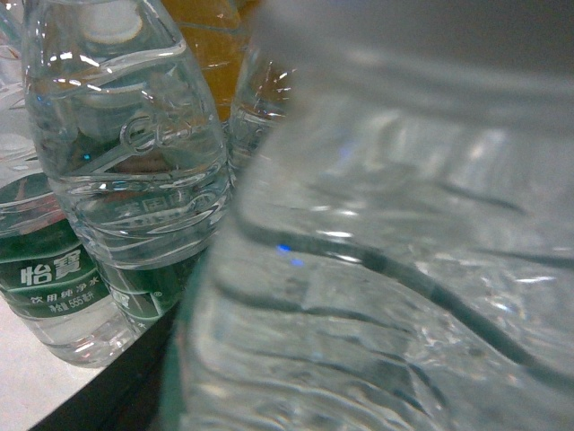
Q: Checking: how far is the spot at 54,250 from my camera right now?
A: Depth: 15.3 centimeters.
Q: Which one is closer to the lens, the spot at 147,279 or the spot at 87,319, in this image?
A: The spot at 147,279 is closer to the camera.
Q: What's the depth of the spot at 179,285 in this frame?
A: The depth is 14.3 centimeters.
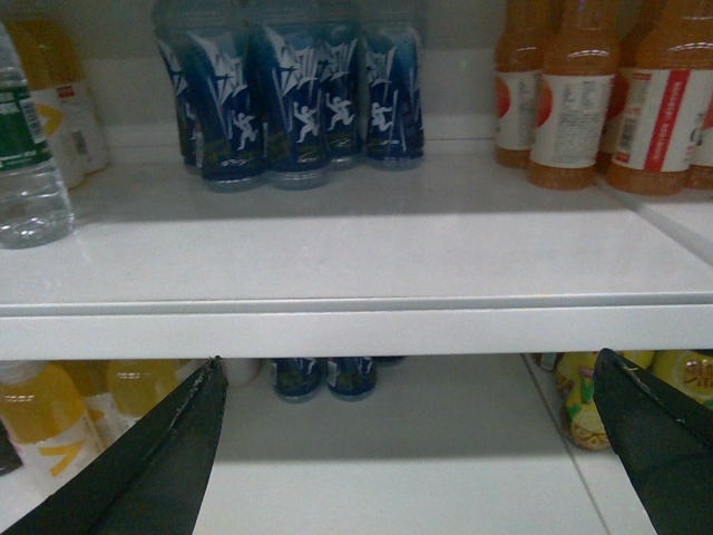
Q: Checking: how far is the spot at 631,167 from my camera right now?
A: Depth: 40.1 centimeters.
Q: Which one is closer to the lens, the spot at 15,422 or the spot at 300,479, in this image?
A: The spot at 15,422 is closer to the camera.
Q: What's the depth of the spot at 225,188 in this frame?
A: The depth is 45.5 centimeters.
